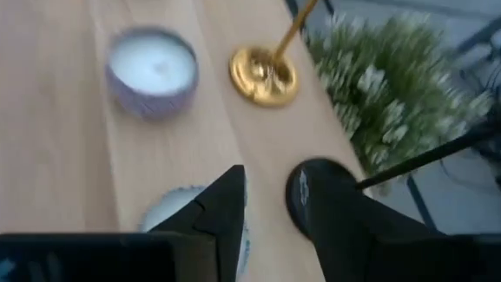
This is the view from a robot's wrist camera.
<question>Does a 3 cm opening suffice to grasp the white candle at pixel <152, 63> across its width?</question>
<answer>No</answer>
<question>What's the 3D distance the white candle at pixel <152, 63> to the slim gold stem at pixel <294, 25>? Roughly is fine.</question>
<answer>11 cm</answer>
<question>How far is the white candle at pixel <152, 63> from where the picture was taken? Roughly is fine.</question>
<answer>19 cm</answer>
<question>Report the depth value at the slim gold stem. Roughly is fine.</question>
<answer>22 cm</answer>
